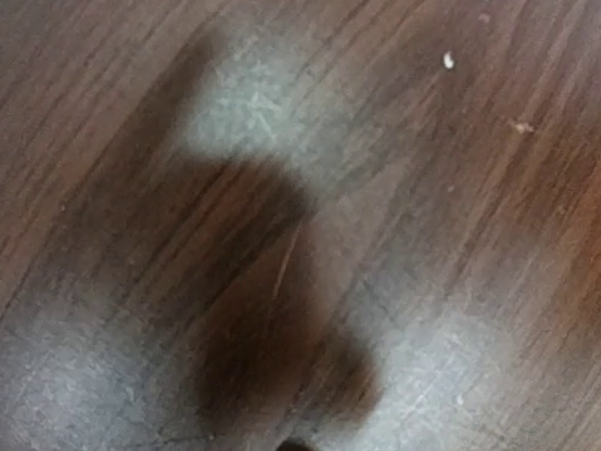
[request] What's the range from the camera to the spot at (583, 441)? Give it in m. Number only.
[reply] 0.125
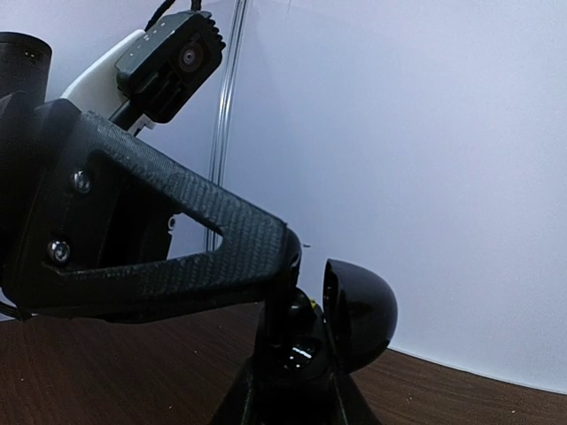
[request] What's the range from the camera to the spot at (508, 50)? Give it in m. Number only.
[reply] 0.435
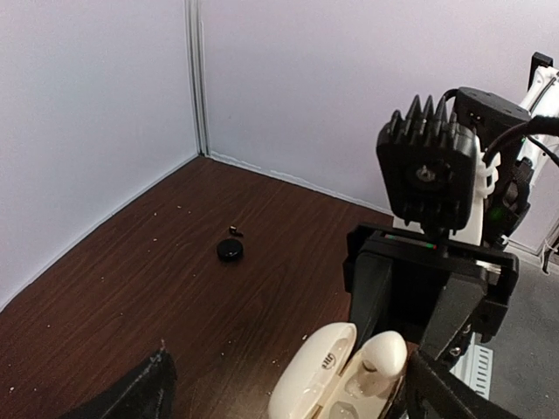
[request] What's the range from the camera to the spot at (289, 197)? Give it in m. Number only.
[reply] 0.693
